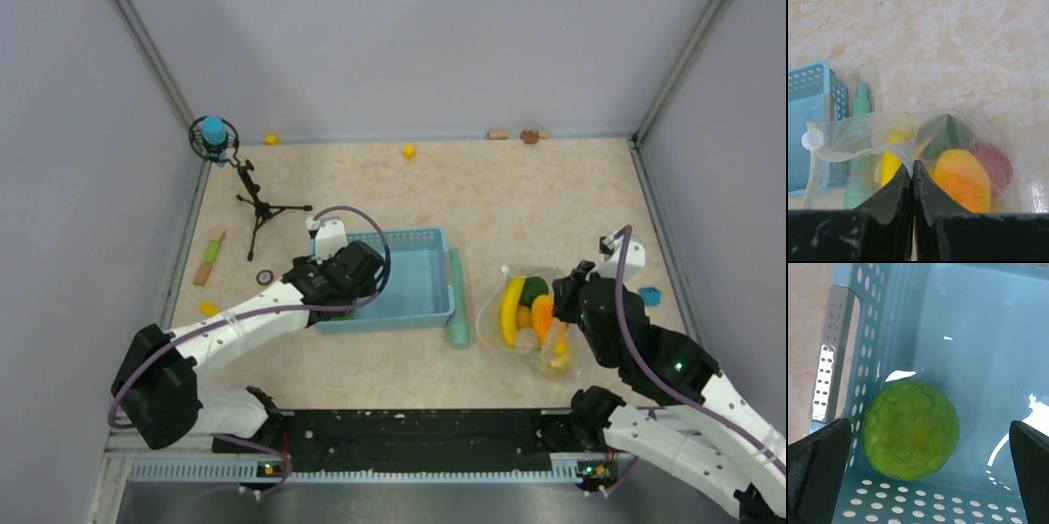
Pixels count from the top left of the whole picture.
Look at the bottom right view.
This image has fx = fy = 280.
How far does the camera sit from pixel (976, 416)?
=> 24.4 cm
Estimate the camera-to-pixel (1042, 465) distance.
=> 10.3 cm
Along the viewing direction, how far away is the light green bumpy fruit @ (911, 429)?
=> 18.6 cm
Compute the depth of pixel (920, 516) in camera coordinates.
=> 19.3 cm
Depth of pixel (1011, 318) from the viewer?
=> 23.7 cm
